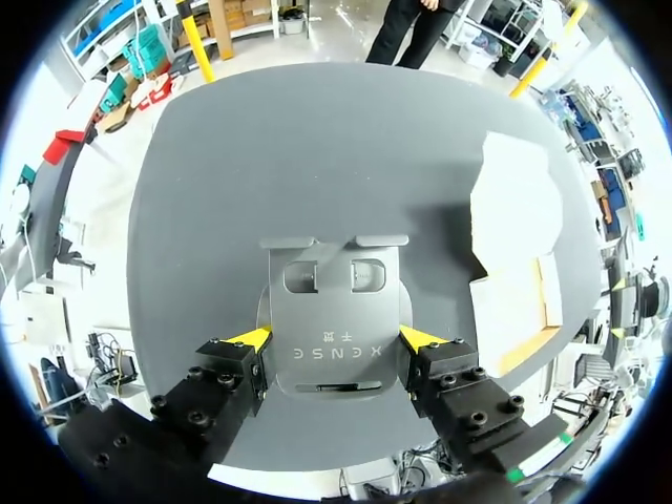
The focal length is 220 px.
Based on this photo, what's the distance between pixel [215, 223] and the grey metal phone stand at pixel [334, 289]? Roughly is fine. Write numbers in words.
Twenty-two centimetres
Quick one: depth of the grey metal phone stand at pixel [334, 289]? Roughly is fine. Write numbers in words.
Ten centimetres
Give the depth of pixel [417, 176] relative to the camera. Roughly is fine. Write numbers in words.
Twenty-nine centimetres
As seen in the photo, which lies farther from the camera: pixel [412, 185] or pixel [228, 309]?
Pixel [412, 185]
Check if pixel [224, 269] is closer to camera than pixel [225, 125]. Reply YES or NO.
YES
